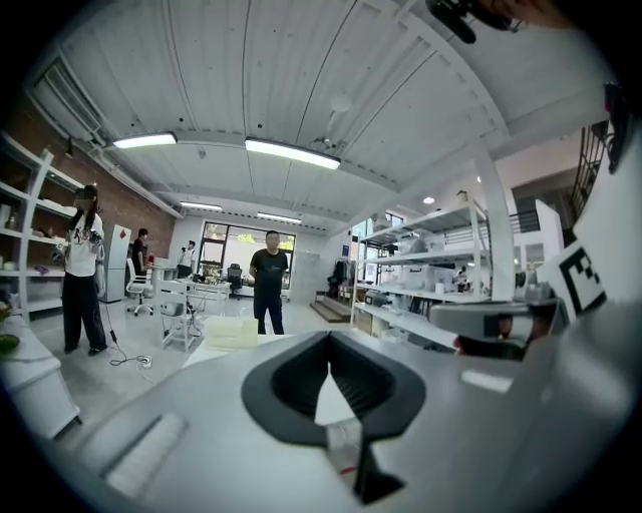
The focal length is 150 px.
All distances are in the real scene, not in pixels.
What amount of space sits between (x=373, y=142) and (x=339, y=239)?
14.101ft

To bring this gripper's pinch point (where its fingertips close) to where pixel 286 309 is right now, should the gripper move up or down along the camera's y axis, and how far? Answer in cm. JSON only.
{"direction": "down", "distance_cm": 148.2}

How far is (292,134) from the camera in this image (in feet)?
5.351

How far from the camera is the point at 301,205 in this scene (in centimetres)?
373.7

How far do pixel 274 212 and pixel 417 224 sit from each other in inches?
156.27

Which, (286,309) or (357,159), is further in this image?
(286,309)

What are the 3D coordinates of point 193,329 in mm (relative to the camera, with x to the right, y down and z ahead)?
(-1650, 922, 1421)

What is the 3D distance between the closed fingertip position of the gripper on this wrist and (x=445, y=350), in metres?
2.217

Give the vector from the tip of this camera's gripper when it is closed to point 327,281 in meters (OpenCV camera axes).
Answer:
(0.074, 0.895, 5.444)

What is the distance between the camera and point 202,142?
1.399m

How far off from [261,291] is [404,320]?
1.835 m

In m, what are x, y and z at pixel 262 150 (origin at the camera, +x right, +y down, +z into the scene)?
(-0.740, -1.236, 1.494)

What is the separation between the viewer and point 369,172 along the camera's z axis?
223.3 centimetres

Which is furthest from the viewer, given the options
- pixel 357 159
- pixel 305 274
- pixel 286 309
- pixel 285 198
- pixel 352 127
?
pixel 305 274

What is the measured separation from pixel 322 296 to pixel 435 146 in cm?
515.8

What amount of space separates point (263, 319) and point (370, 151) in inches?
107.23

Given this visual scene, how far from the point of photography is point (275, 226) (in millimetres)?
5160

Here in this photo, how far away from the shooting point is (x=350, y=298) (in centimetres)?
463.8

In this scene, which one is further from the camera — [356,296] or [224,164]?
[356,296]

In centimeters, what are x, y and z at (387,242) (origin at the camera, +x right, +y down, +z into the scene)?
(119.7, -24.3, 277.7)

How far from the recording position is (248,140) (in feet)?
4.342

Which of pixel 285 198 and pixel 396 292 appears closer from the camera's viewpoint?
pixel 396 292

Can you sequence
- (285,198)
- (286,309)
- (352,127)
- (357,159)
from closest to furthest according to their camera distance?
(352,127) < (357,159) < (285,198) < (286,309)

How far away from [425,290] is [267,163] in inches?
115.82

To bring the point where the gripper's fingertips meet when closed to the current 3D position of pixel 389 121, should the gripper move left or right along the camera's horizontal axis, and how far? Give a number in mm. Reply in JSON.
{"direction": "right", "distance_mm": 719}

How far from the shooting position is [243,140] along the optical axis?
157.2 cm

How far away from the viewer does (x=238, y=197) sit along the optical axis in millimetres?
3180
